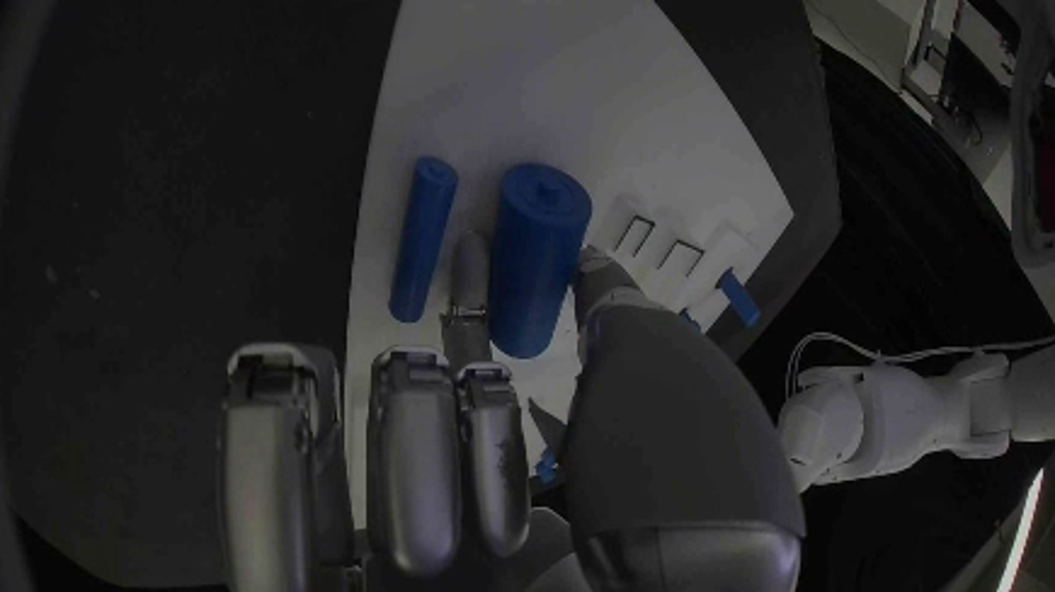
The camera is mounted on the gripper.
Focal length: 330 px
the blue cylinder at (542, 222) breadth: 30 millimetres
